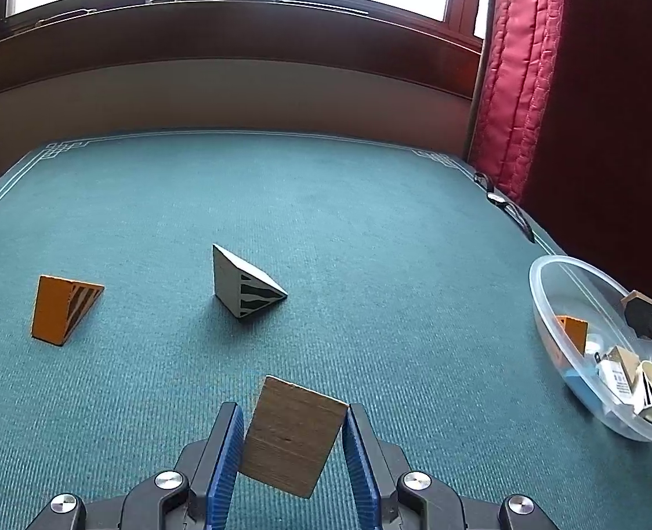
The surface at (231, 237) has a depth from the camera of 29.3cm.
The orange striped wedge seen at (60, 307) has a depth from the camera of 17.4cm.
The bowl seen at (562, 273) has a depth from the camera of 33.0cm.
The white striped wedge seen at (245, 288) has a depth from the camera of 20.8cm.
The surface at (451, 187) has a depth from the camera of 51.1cm.
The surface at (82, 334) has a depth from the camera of 18.2cm.
